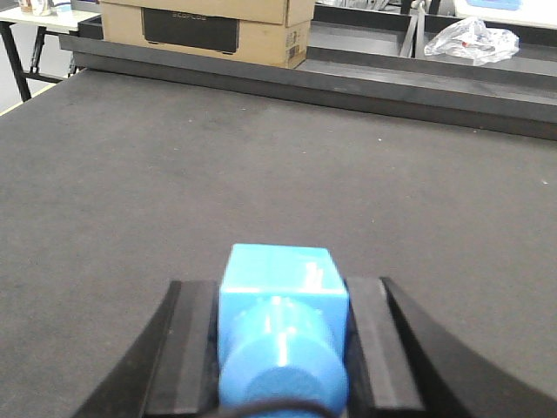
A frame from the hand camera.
The surface at (476, 298) from the surface at (171, 325), distance, in centimeters? Reply in plain English.
Answer: It comes to 56.5 cm.
Length of the straight line joining the surface at (343, 38) and the surface at (345, 104), in centimeters? Reply in plain English.
Answer: Estimated: 55.7 cm.
Which would the camera see as farther away: the surface at (298, 140) or the surface at (476, 298)? Reply in plain English.
Answer: The surface at (298, 140).
Let me know the depth of the surface at (296, 91). I need it in centimeters. Reply in plain English.
Answer: I'd say 103.8 cm.
In the actual world, the surface at (118, 318) is how far from the surface at (298, 140), in centimeters? Reply in plain English.
Answer: I get 51.1 cm.
In terms of depth, which comes first from the camera: the surface at (345, 104) or the surface at (171, 325)? Reply in plain English.
Answer: Looks like the surface at (171, 325).
what is distance of the surface at (343, 38) to the camera
I need it in centimeters. Reply in plain English.
Answer: Maybe 147.7 cm.
